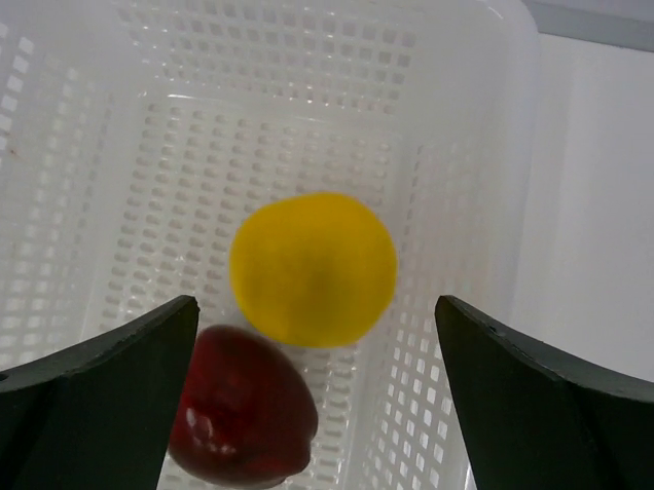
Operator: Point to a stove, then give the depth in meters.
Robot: I don't see a stove.
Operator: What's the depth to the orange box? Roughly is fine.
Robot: I can't answer that: there isn't an orange box in the photo.
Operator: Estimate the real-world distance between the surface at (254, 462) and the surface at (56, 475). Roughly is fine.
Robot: approx. 0.13 m
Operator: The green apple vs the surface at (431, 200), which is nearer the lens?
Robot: The camera can't see the green apple from here.
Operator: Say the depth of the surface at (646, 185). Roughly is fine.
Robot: approx. 0.27 m
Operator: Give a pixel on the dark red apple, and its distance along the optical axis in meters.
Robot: (245, 420), 0.19 m
